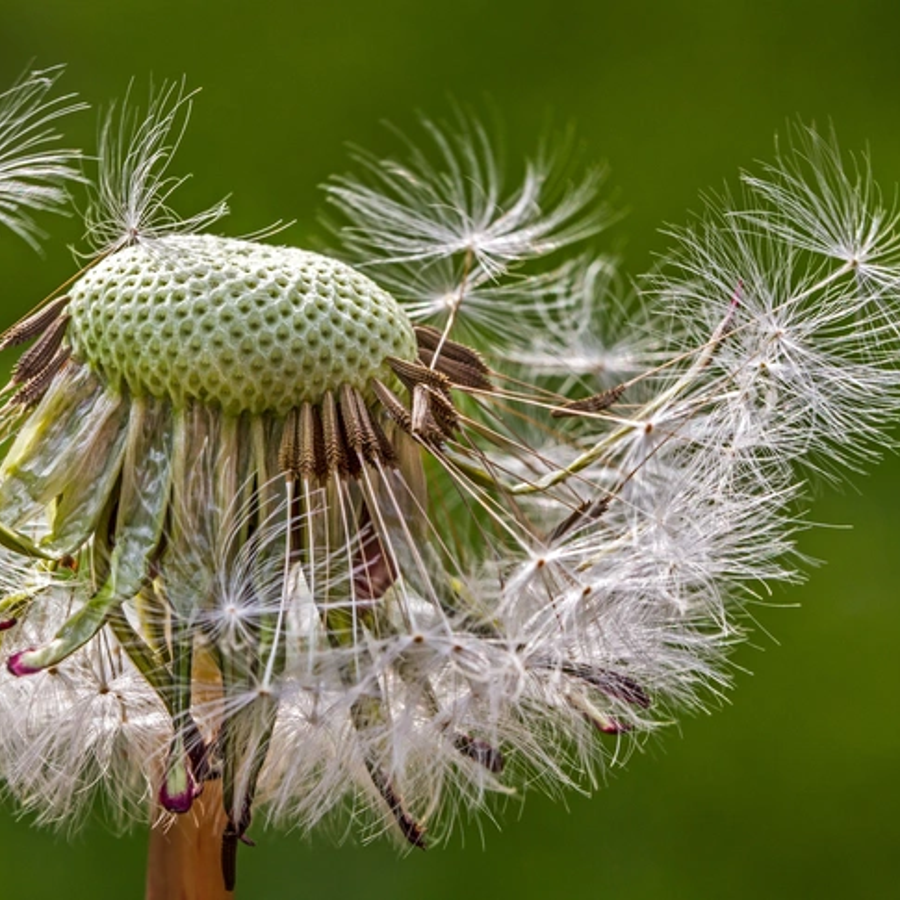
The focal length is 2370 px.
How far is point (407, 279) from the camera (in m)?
0.12
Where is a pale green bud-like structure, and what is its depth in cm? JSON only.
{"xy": [236, 325], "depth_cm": 9.3}
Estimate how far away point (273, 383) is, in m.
0.09
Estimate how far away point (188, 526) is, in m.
0.09
